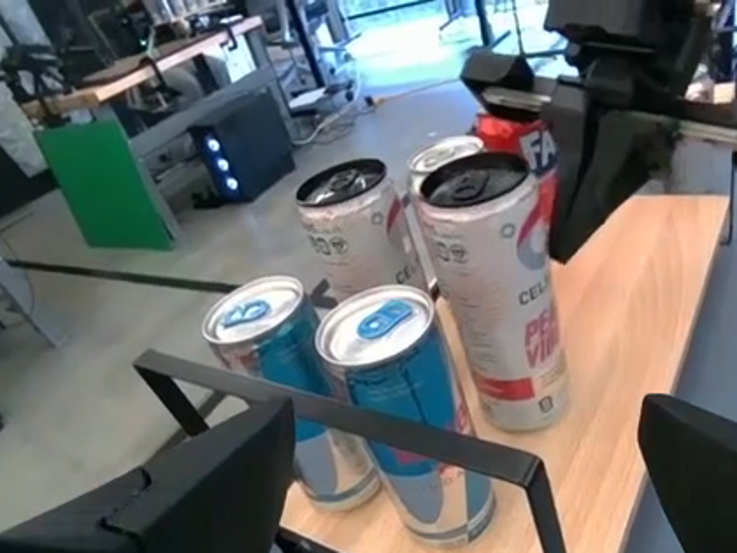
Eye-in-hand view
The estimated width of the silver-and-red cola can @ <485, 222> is 2.1 in.
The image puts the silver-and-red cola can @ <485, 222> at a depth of 10.2 in.
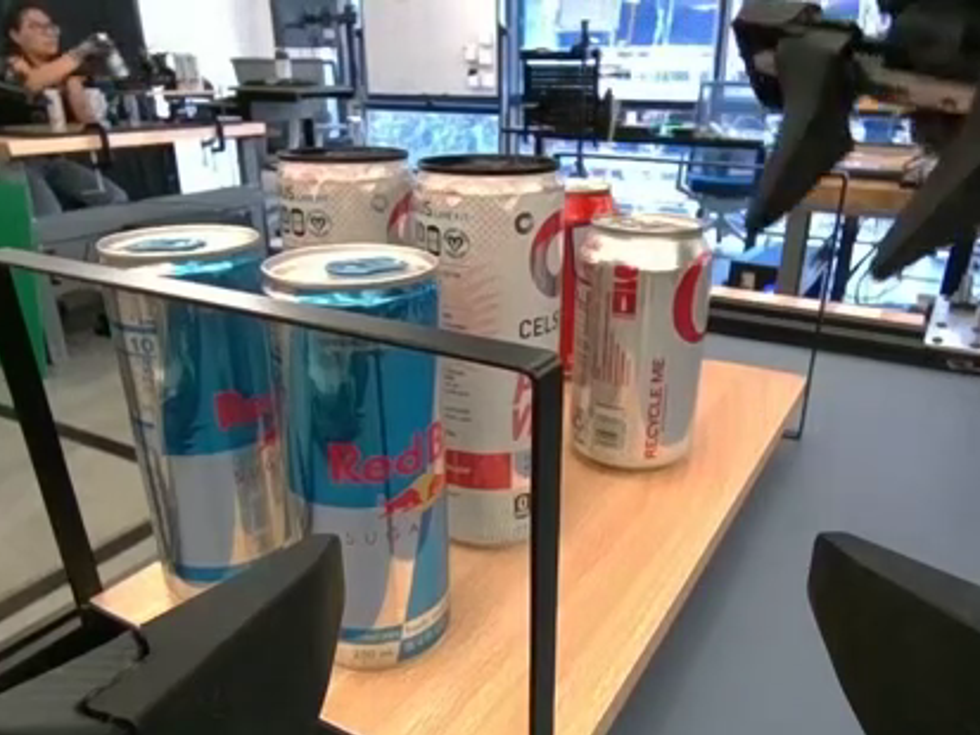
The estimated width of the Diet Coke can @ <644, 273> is 2.3 in.
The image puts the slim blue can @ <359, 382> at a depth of 8.6 in.
